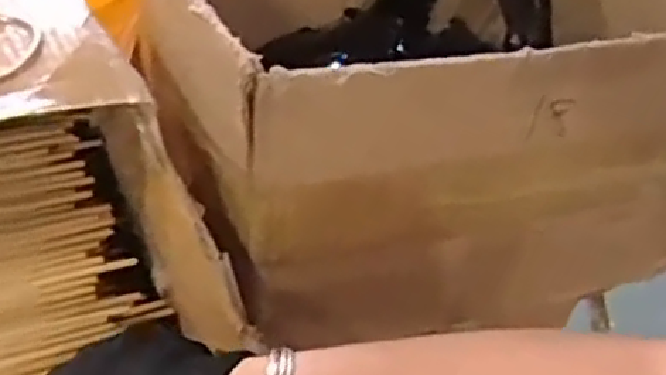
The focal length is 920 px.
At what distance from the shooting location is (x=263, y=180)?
0.49 meters

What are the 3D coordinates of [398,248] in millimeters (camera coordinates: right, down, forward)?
(38, 37, 549)

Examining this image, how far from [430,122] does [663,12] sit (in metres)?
0.27

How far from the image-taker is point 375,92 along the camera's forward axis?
0.47m

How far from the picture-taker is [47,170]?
0.57 metres

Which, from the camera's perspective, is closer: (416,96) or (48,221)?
(416,96)

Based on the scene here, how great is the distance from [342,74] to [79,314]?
213 mm

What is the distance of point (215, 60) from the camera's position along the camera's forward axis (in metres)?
0.49

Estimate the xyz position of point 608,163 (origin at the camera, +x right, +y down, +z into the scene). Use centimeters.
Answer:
(17.1, -1.4, 58.1)

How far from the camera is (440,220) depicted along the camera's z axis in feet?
1.80

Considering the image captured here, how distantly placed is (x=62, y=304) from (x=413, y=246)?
0.21m

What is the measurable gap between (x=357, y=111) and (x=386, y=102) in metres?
0.02

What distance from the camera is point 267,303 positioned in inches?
21.85

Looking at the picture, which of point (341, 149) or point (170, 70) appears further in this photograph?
point (170, 70)

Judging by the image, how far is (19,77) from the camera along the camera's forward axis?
48.8cm

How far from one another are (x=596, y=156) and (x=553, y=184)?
0.03 meters

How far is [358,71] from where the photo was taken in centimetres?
46.4

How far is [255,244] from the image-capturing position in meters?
0.52

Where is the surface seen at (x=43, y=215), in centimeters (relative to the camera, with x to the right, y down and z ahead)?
(-17.4, 1.7, 54.4)

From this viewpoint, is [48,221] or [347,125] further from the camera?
[48,221]

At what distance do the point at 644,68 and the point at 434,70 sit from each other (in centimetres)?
13.9
